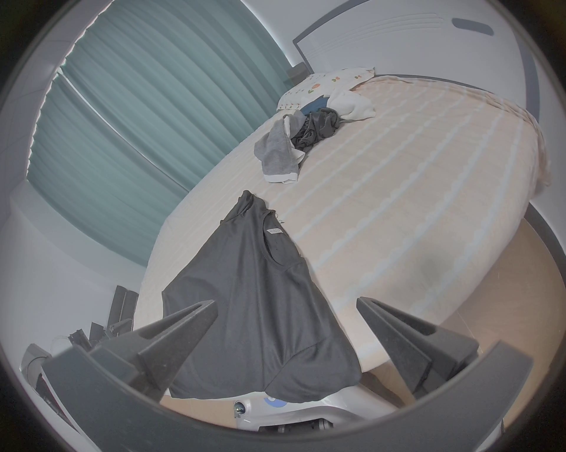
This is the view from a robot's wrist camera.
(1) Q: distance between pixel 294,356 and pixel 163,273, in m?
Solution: Roughly 0.802 meters in a straight line.
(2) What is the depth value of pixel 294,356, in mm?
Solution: About 183 millimeters.
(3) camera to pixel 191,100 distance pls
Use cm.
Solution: The camera is 102.2 centimeters from pixel 191,100.
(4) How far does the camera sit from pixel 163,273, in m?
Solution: 0.655 meters, roughly.
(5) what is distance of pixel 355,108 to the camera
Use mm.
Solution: 380 millimeters from the camera.
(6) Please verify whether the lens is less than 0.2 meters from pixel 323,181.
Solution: Nope.
